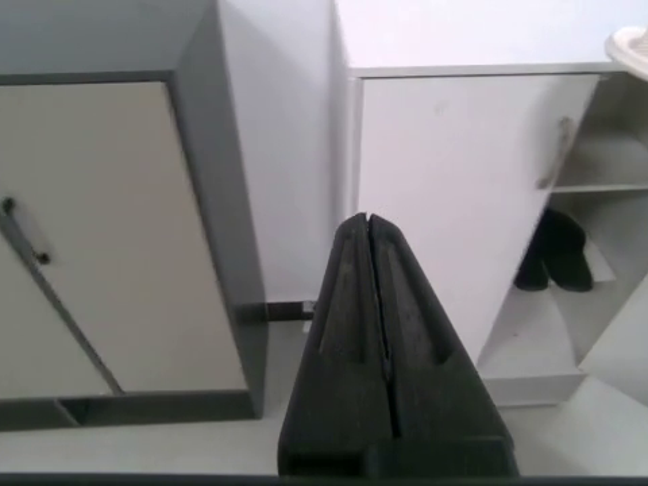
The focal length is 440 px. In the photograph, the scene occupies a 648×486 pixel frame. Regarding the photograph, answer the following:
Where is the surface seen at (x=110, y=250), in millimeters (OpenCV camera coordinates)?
(-272, 10, 569)

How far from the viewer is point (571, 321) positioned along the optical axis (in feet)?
3.026

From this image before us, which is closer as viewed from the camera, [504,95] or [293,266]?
[504,95]

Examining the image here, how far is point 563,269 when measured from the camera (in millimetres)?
781

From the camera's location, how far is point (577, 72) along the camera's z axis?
42.1 centimetres

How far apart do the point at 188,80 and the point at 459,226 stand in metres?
0.357

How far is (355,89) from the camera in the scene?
422mm

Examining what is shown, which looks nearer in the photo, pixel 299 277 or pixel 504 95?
pixel 504 95

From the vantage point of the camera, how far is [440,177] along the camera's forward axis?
50.2 centimetres

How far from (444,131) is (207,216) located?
28.6 centimetres

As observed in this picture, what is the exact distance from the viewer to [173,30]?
0.479 m

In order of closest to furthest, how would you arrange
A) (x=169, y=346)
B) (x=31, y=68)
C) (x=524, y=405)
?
(x=31, y=68) → (x=169, y=346) → (x=524, y=405)

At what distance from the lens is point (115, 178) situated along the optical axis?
0.490 meters

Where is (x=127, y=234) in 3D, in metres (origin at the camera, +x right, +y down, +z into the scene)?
(-0.241, -0.010, 0.549)

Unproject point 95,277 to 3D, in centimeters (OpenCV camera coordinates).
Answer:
(-31.0, 4.7, 60.6)

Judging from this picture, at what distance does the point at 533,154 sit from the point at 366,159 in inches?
7.35

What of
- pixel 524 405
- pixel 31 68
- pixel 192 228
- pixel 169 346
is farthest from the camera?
pixel 524 405

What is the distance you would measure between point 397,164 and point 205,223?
0.236m

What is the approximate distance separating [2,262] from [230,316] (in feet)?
0.997

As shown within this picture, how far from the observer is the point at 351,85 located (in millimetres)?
420

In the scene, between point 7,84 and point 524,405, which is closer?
point 7,84

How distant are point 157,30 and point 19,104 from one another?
15.4 centimetres

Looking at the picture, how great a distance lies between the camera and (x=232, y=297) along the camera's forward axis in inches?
26.11
